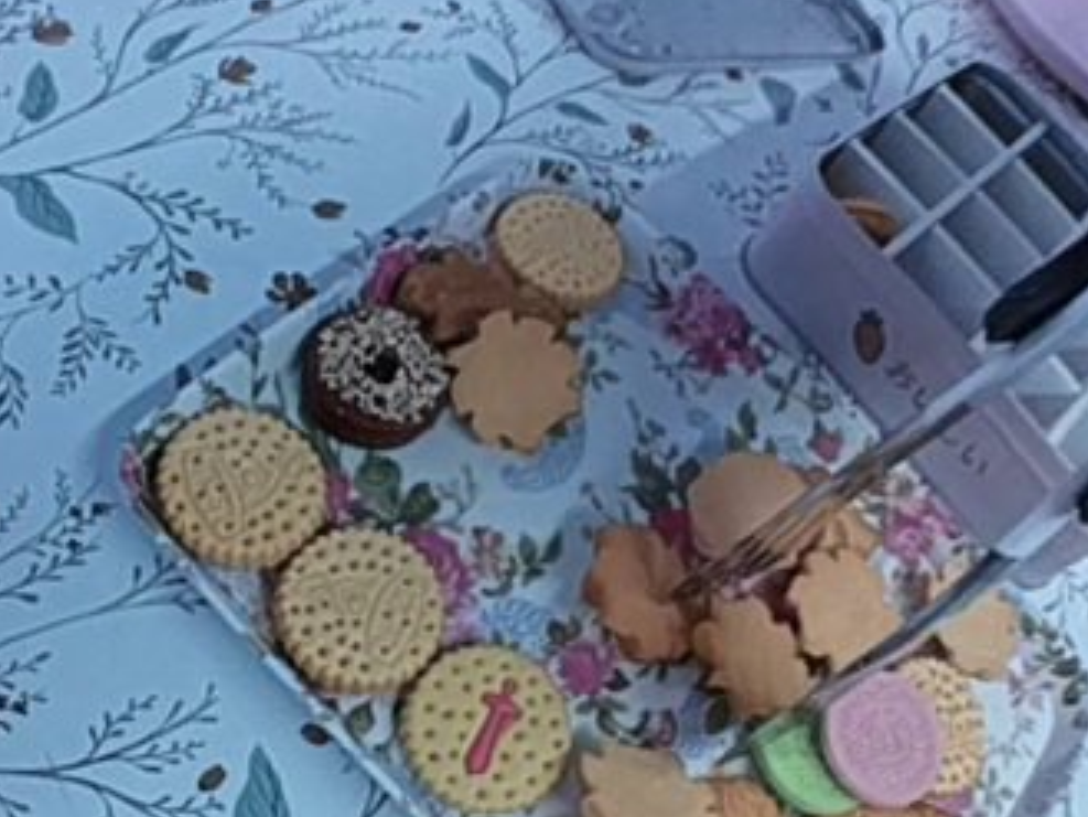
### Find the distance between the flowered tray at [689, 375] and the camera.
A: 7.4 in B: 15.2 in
B

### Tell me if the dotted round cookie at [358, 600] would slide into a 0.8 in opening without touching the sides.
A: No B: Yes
A

